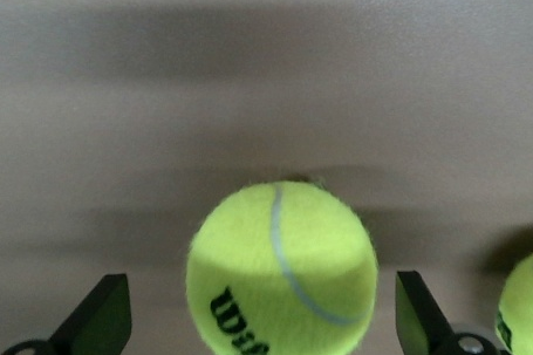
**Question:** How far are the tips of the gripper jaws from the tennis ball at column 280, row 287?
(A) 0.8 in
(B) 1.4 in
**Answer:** B

